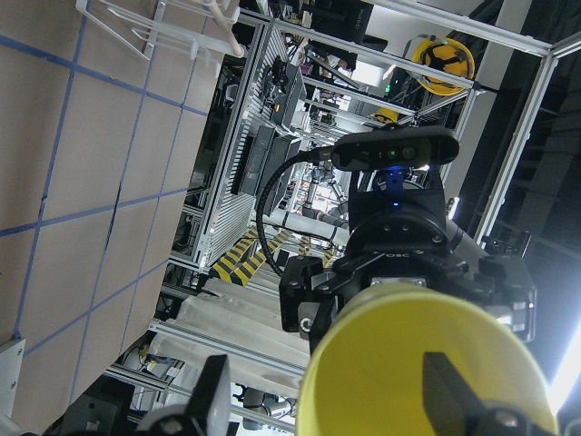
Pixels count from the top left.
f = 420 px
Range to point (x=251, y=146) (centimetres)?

About 216.6 centimetres from the camera.

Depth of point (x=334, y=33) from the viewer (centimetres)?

It's 216.4 centimetres away.

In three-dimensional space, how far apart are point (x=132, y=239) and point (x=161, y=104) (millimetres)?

The distance is about 332 millimetres.

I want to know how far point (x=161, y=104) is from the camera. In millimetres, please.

I'd say 941 millimetres.

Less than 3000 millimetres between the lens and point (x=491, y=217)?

yes

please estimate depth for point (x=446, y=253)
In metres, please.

0.271 metres.

